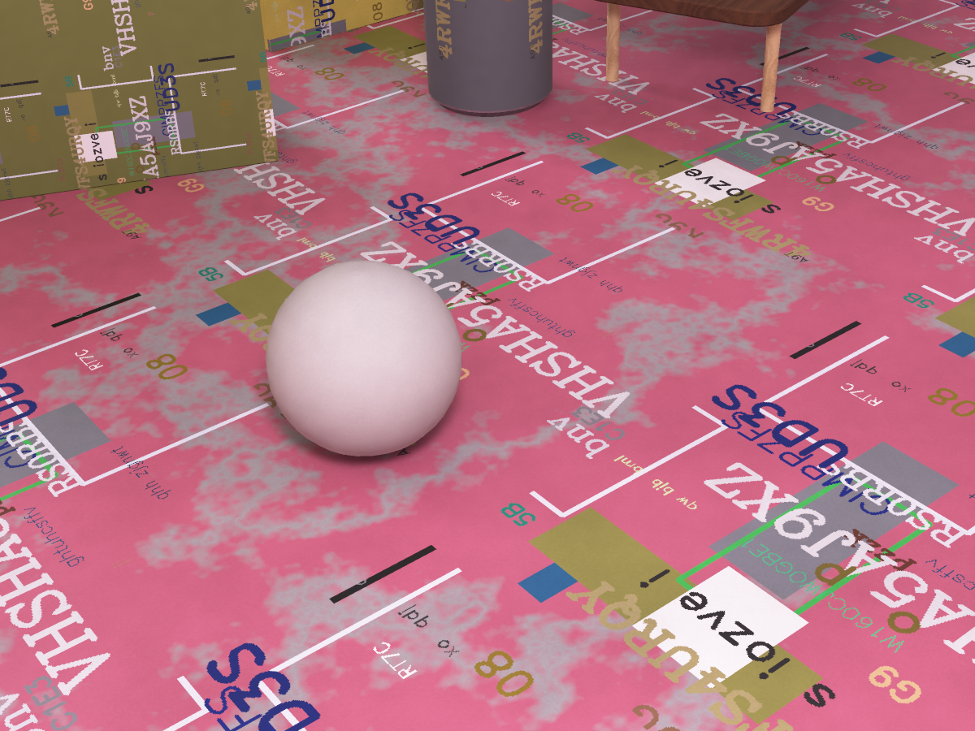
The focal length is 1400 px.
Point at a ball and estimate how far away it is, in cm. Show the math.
Pixel: (363, 358)
Edges: (265, 358), (461, 358)
Span in pixels = 461 - 265 = 196 px
True span ≈ 6.5 cm
Depth = focal length × true span / span in pixels = 1400 × 6.5 / 196 = 46.4 cm
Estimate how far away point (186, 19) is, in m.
0.64
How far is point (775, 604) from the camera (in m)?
0.42
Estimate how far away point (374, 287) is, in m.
0.46
